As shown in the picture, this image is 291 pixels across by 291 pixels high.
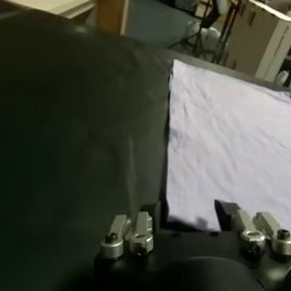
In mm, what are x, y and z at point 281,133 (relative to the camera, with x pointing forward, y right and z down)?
(412, 228, -21)

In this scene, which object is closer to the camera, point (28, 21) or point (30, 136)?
point (30, 136)

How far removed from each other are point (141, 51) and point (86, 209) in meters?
0.422

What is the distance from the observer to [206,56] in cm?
342.4

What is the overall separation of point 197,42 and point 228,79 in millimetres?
3176

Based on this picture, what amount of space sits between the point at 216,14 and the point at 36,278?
4036mm

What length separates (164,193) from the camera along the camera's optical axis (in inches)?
10.07

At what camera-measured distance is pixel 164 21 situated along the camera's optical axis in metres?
4.556

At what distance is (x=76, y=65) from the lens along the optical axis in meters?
0.435

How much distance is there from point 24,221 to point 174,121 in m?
0.225

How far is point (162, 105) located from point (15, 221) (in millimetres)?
256

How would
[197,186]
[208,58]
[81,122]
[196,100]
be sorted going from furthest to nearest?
[208,58]
[196,100]
[81,122]
[197,186]

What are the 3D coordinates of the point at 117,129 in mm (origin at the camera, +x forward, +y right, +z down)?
(324, -33, -20)

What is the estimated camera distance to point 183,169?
288 millimetres

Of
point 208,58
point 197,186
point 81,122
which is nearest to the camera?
point 197,186

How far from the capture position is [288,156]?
1.179 ft

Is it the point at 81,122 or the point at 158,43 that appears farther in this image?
the point at 158,43

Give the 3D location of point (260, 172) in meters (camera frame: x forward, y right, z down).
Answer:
(0.312, 0.145, 0.033)

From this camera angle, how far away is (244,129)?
39.3 cm

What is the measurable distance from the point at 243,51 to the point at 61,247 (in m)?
1.622

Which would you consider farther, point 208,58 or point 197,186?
point 208,58

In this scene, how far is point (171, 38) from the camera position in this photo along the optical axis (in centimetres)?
379.1

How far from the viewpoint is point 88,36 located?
554 millimetres
